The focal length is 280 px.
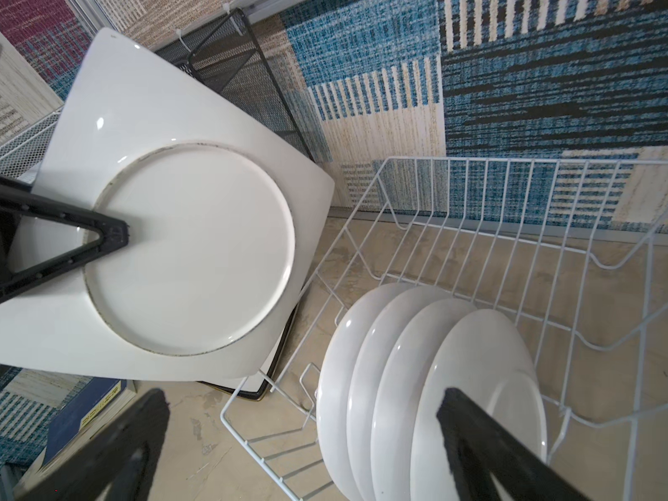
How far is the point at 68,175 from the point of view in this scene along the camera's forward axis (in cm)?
15.2

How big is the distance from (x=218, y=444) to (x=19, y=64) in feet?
2.36

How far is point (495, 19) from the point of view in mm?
333

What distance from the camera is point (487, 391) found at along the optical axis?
0.22 meters

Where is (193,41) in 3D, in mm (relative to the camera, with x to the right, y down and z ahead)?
(-238, -329, 446)

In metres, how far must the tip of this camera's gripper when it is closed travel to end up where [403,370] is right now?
0.14

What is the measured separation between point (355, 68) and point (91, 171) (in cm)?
39.0

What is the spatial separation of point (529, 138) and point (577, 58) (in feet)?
0.30

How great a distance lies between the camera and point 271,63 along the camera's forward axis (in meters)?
0.48

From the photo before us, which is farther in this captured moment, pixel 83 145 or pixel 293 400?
pixel 293 400

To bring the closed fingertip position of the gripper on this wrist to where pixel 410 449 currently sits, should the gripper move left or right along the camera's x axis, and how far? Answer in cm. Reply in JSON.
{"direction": "right", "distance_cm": 6.2}

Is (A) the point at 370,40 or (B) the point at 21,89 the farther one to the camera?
(B) the point at 21,89

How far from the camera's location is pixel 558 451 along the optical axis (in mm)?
307

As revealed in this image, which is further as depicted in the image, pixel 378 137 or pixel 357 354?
pixel 378 137

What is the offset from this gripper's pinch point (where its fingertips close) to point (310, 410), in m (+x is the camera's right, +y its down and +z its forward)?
(-0.024, 0.160, 0.301)

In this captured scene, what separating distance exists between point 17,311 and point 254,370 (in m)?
0.17

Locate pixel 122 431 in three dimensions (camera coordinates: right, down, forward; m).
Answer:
(-0.056, 0.045, 0.069)

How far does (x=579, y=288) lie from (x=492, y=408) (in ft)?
0.87

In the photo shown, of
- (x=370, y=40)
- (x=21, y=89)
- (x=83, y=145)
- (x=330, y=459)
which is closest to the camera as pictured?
(x=83, y=145)

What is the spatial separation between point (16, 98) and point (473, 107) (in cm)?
78.1

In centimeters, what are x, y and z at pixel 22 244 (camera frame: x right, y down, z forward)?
(-18.2, -0.3, 14.5)

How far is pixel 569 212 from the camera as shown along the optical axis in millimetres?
458

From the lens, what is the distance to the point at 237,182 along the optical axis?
0.21 meters

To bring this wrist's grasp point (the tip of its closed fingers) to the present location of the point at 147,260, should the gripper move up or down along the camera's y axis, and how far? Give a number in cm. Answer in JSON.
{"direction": "up", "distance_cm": 4.3}

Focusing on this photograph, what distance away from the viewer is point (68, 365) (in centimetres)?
17.5

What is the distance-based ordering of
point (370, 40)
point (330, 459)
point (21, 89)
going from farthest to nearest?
point (21, 89) > point (370, 40) > point (330, 459)

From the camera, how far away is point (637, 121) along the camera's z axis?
1.161 ft
